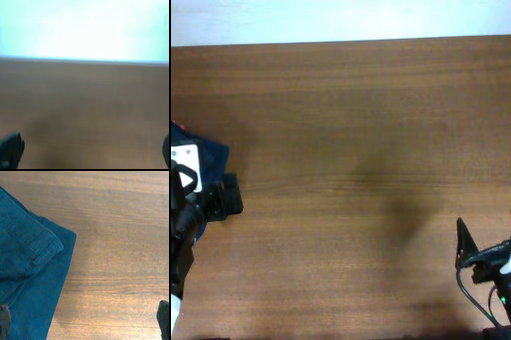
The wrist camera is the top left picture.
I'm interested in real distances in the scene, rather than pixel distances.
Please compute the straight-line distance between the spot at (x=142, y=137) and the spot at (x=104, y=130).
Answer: 3 inches
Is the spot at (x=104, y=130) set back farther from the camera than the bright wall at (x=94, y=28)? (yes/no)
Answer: no
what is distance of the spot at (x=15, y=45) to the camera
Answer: 28 inches
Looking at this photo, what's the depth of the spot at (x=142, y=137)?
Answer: 13 inches
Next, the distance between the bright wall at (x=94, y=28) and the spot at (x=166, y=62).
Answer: 13 inches
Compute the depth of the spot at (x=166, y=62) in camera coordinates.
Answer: 24 inches
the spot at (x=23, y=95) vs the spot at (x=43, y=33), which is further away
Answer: the spot at (x=43, y=33)
